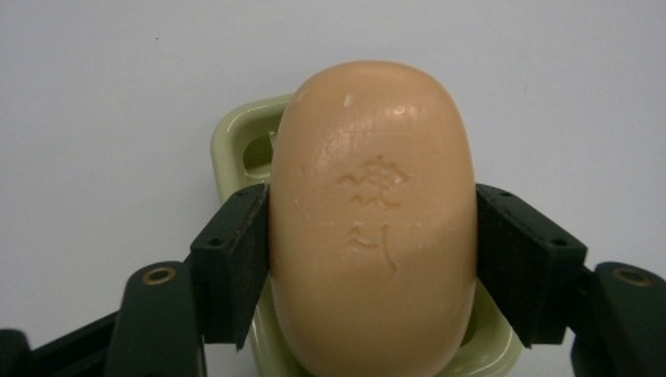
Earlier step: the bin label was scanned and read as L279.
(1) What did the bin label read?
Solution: L279
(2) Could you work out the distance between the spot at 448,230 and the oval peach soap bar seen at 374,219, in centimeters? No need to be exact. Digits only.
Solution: 2
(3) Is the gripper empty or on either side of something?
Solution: The gripper's fingers are on either side of a bar of soap.
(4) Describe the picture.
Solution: A peach oval bar of soap with carved markings sits between two black gripper fingers over a pale green soap dish.
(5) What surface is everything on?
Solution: A plain, pale white-grey surface
